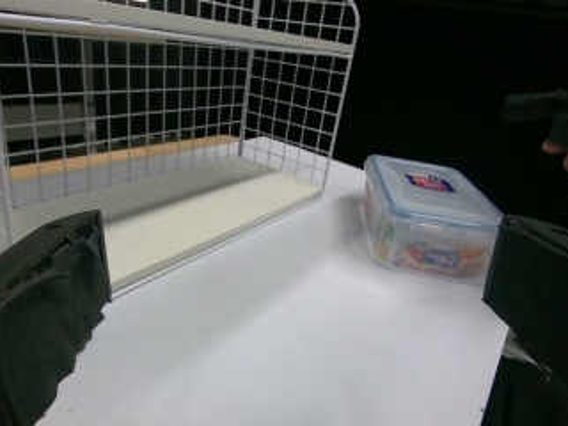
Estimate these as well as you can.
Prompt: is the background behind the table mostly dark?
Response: Yes, mostly black.

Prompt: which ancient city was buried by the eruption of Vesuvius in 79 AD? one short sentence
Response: Pompeii was buried by the eruption of Vesuvius in 79 AD.

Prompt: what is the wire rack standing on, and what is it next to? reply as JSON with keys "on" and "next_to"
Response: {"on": "white table", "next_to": "clear plastic container"}

Prompt: What is the depth value of the point at (382, 217), in centimetres? No need to be exact.
Response: 38 centimetres

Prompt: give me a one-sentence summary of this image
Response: A gripper's view of a white tabletop with a white wire-grid shelf on the left and a clear plastic container with a lid on the right.

